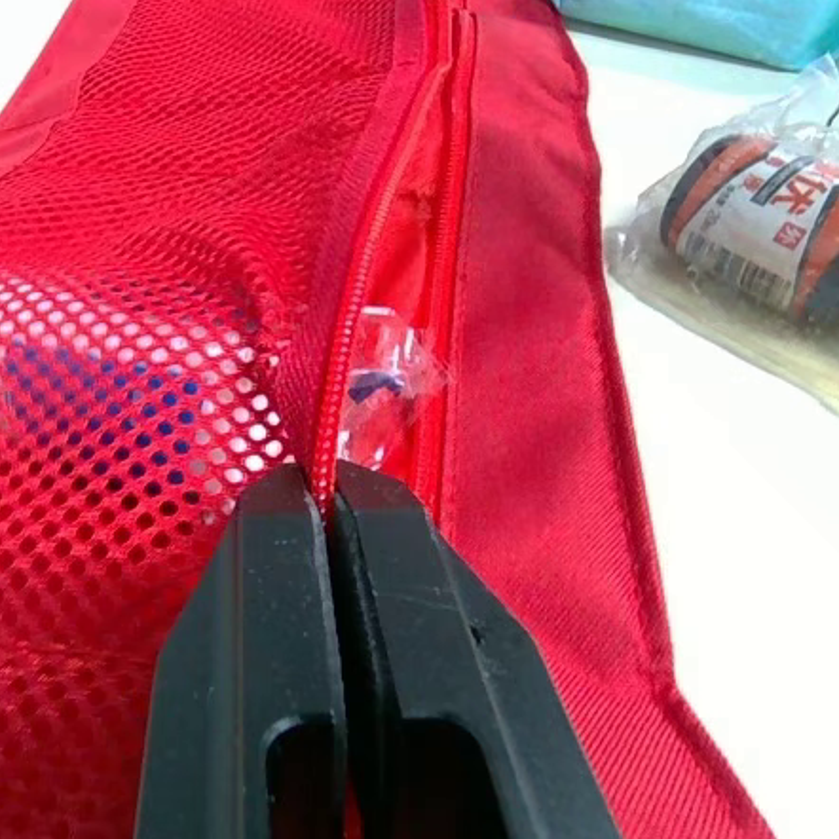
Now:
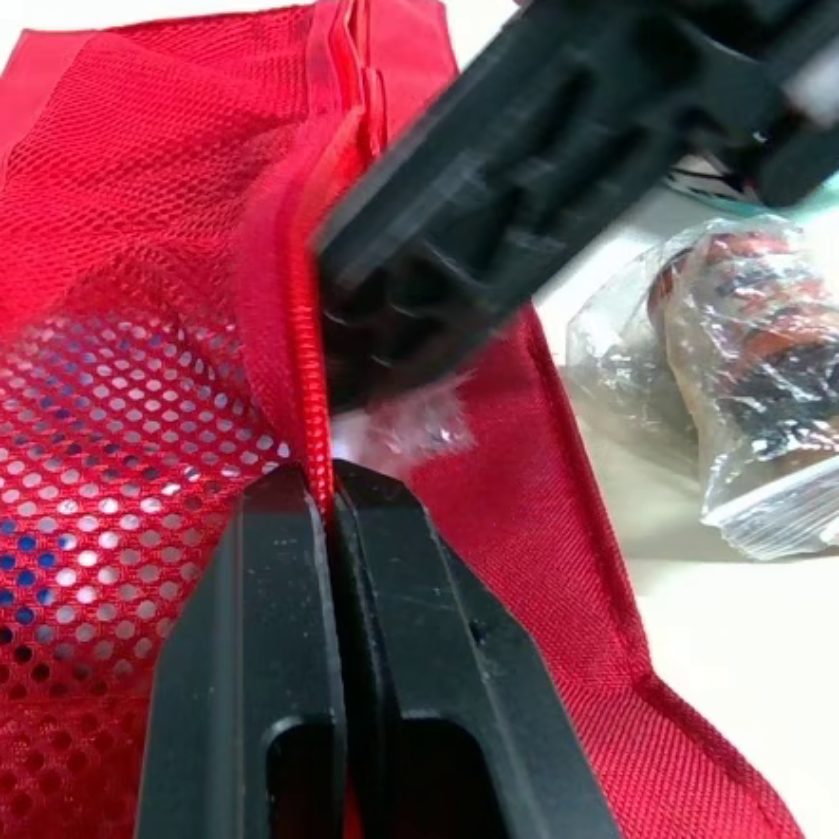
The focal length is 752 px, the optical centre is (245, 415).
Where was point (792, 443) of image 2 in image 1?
out of view
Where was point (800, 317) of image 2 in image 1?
out of view
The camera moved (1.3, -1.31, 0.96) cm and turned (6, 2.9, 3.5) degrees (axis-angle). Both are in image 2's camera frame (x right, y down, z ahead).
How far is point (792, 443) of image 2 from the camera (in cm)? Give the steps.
Same point in image 1: out of view, so can't triangulate
Estimated depth: about 13.9 cm
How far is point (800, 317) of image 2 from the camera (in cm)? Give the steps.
Same point in image 1: out of view, so can't triangulate
Estimated depth: about 16.1 cm
